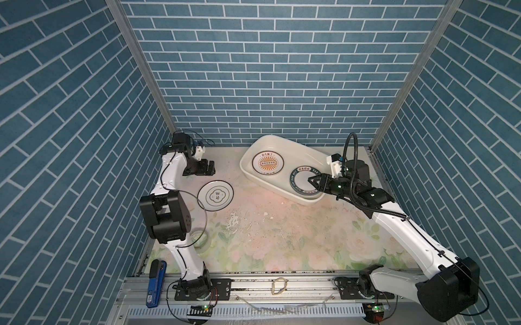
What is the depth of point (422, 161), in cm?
86.5
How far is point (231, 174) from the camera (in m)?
1.103
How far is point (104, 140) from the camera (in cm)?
67.8
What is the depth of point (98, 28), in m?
0.662
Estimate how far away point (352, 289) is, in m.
0.749
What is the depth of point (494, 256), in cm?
60.0
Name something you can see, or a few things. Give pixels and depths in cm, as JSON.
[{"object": "orange sunburst plate", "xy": [266, 163], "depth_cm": 113.7}, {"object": "beige rubber band loop", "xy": [273, 292], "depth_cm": 73.8}, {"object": "aluminium base rail", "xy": [132, 291], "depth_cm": 75.8}]
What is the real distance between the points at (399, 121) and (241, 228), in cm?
96.0
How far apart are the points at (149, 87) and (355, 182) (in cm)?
97.8
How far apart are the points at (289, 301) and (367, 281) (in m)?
0.285
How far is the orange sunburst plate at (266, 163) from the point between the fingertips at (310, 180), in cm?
40.4
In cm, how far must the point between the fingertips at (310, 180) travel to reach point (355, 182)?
21.9
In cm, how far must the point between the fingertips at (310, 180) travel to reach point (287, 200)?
25.5
